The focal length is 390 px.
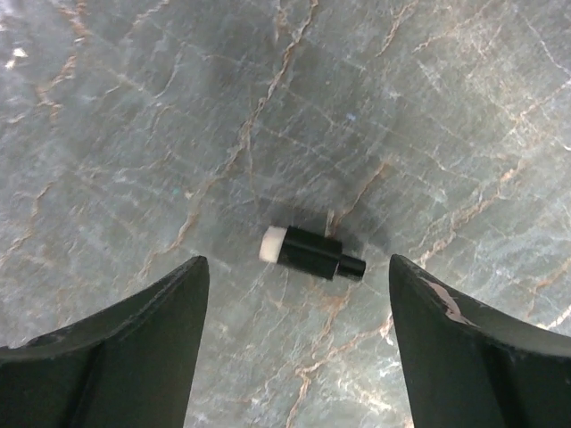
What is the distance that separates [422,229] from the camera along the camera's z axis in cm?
14.7

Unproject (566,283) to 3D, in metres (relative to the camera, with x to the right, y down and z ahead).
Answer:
(0.113, 0.028, 0.149)

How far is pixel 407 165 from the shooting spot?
0.137 metres

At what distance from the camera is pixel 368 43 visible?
0.397 ft

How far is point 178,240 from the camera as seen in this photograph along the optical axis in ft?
0.536

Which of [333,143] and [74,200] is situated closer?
[333,143]

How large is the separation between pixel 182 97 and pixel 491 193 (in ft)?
0.381

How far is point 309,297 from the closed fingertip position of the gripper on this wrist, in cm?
2.6

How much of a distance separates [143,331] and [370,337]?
116mm

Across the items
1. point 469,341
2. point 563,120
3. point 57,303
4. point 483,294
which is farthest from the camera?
point 57,303

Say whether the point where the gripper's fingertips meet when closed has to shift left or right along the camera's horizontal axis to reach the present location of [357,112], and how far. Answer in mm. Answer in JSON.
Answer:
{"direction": "right", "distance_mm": 20}

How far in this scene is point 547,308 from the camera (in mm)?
155

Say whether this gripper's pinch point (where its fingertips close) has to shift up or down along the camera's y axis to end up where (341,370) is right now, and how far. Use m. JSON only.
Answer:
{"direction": "down", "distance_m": 0.057}

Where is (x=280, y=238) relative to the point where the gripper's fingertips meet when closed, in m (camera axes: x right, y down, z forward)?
(-0.007, -0.010, 0.001)

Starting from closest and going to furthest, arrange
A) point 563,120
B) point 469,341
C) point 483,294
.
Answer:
point 469,341 → point 563,120 → point 483,294

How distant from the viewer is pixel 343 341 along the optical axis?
0.581 ft

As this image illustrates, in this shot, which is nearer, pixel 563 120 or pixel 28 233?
pixel 563 120

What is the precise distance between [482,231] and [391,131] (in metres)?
0.054

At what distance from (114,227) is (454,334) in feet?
0.453

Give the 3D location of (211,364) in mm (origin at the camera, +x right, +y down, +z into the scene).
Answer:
(-37, 75, 194)

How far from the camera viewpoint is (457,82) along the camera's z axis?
0.123 metres

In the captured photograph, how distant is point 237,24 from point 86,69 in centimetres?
5.6

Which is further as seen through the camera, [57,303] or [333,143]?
[57,303]

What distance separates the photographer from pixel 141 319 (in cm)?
8.8

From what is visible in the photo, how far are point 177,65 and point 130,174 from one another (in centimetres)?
4.7

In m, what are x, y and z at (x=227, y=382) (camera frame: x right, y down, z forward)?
(-0.029, 0.087, 0.199)

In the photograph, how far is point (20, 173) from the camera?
159 millimetres
